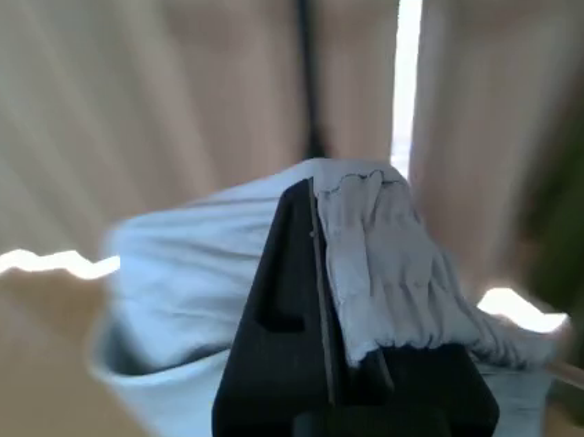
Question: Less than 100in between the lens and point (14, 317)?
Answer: Yes

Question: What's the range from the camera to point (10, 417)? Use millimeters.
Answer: 1186mm

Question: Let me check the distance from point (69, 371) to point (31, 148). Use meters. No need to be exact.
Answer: 0.64m

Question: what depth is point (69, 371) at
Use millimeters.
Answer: 1233mm

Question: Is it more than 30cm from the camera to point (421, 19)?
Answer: Yes

